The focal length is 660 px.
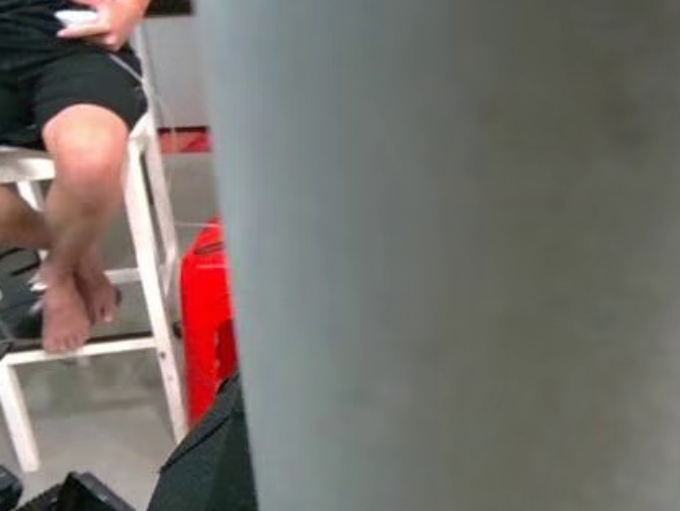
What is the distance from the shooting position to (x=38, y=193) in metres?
1.191

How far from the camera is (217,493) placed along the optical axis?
6.8 centimetres

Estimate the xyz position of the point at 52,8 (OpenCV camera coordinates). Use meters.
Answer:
(-0.499, -0.430, 1.155)

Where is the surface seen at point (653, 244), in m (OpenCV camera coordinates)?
(0.021, -0.001, 0.042)

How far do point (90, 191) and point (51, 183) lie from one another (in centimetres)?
11.1

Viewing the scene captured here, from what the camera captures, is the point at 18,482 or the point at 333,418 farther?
the point at 18,482

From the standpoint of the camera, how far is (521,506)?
5.2cm

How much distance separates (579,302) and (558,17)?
0.019 m

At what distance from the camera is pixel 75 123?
3.545 ft

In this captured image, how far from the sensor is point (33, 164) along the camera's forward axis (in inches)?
43.98

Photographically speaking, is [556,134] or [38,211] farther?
[38,211]

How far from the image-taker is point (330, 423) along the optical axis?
0.054m

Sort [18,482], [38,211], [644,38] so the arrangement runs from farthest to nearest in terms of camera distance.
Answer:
[38,211], [18,482], [644,38]

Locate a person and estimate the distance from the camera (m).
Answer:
(23,75), 1.156 m

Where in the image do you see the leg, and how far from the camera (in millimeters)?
[547, 237], 42 millimeters

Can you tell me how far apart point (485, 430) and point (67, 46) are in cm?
128.7

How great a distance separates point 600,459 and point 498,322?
0.014 m

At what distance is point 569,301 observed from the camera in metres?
0.044

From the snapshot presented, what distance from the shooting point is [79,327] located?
125.8 cm
